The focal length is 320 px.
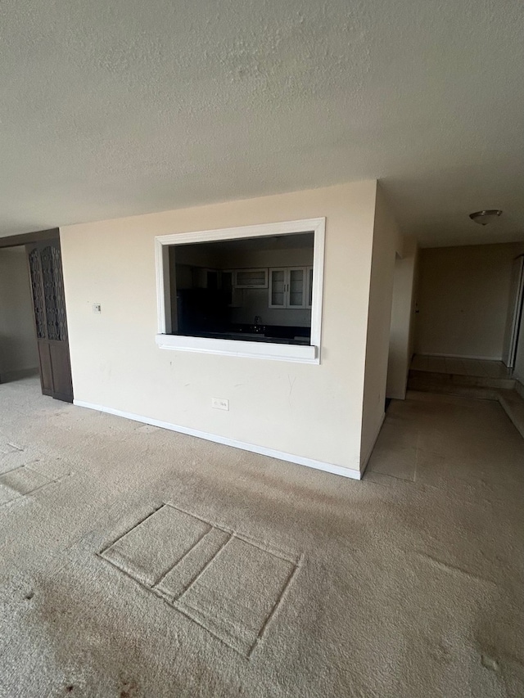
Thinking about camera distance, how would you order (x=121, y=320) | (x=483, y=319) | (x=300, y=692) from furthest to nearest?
1. (x=483, y=319)
2. (x=121, y=320)
3. (x=300, y=692)

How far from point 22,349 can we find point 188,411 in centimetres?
444

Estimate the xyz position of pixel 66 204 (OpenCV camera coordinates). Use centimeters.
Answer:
(-174, -129, 289)

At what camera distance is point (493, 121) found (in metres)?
1.44

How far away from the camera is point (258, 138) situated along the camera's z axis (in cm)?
164

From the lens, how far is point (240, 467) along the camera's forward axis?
2711 mm

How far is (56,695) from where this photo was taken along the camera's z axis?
3.72 ft

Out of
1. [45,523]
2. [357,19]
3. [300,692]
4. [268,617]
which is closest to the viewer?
[357,19]

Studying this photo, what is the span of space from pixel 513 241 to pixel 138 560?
5.94 metres

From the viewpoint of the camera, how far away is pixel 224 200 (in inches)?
109

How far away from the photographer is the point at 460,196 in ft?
8.25

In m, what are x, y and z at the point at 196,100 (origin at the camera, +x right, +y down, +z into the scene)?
(-0.26, -1.01, 1.31)

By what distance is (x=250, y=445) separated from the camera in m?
3.01

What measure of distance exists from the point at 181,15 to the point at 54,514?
8.51 feet

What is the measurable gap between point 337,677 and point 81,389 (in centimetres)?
401

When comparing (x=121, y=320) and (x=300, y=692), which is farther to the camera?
(x=121, y=320)

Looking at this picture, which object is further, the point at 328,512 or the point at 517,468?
the point at 517,468

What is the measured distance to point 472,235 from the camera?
4008mm

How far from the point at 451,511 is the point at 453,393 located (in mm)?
2937

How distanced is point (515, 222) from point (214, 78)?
142 inches

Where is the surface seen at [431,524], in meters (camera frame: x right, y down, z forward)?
(1.06, 1.10, 2.03)

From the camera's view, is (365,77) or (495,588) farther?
(495,588)

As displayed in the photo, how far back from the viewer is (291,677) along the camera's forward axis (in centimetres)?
120
